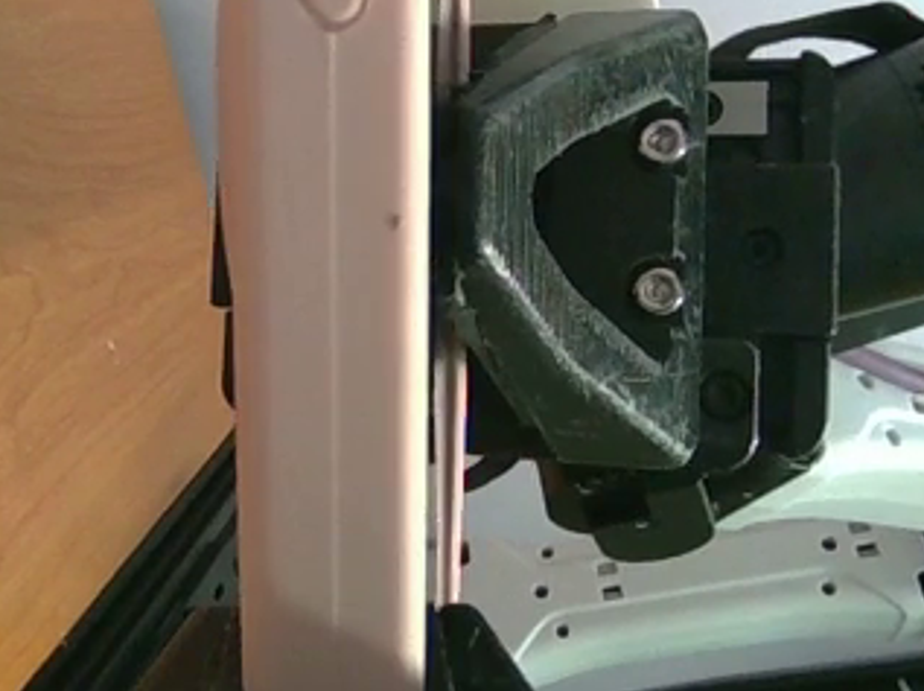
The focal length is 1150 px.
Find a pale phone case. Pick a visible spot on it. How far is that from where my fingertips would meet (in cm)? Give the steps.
Where the fingertips would meet: at (330, 674), depth ≈ 9.5 cm
Pale phone case: at (327, 21), depth ≈ 6.5 cm
Ahead = object depth - fingertip depth = 6.5 - 9.5 = -3.0 cm
Right of the fingertips ≈ -0.1 cm
Down from the fingertips ≈ -4.8 cm
Total distance = √(ahead² + right² + down²) = √((-3.0)² + (-0.1)² + (-4.8)²) = 5.7 cm
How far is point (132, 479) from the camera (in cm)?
57.4
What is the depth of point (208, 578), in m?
0.61
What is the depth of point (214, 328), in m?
0.74
